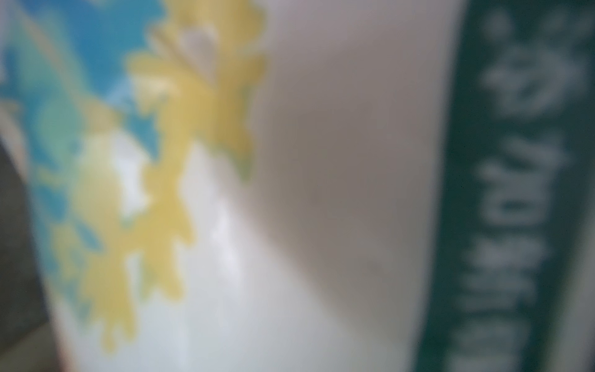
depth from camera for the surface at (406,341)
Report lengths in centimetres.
The surface at (406,341) lies at roughly 6.3 cm from the camera.
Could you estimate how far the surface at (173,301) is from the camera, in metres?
The z-distance from the camera to the surface at (173,301) is 0.074 m.
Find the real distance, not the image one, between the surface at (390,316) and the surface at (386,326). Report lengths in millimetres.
The real-world distance between the surface at (390,316) and the surface at (386,326) is approximately 4 mm.
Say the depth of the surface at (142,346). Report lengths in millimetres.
From where the picture was taken, the surface at (142,346) is about 61 mm away.
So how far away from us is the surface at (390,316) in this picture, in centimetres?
From where the picture was taken, the surface at (390,316) is about 6.4 cm away.
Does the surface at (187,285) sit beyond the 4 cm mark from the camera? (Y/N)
Y
